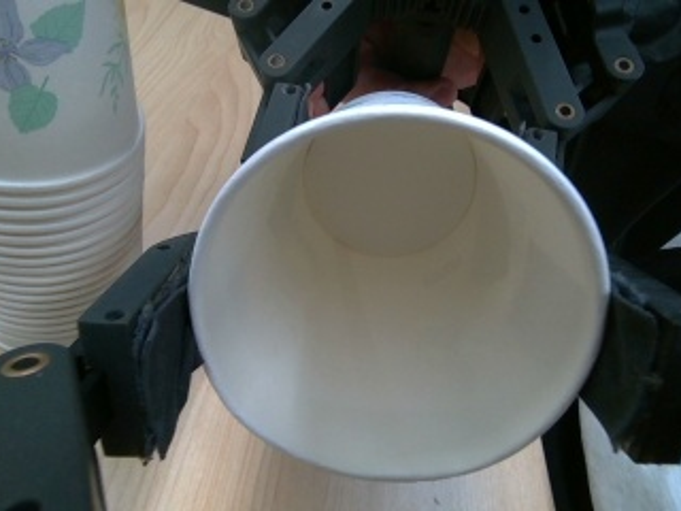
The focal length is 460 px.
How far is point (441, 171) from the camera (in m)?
0.141
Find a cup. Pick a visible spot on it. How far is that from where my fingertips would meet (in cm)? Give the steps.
Where the fingertips would meet: pixel (364, 263), depth: about 11.2 cm
Cup: pixel (401, 277), depth: about 15.0 cm
Ahead = object depth - fingertip depth = 15.0 - 11.2 = 3.8 cm
Right of the fingertips: about 1.5 cm
Down from the fingertips: about 0.5 cm
Distance = sqrt(ahead^2 + right^2 + down^2) = sqrt(3.8^2 + 1.5^2 + 0.5^2) = 4.1 cm
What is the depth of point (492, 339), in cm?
10.0
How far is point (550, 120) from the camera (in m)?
0.121
